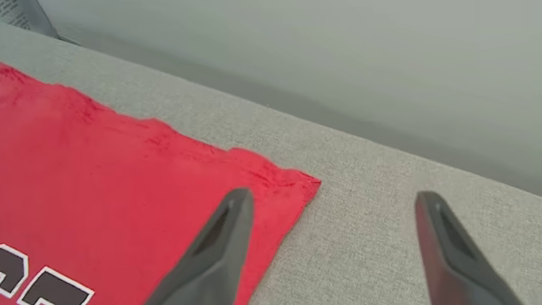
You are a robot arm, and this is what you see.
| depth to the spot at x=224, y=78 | 71.8cm |
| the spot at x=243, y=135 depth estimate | 40.1cm |
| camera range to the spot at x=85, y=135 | 39.2cm |
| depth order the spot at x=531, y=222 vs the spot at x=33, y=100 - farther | the spot at x=33, y=100 |
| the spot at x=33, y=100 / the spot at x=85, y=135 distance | 7.5cm |
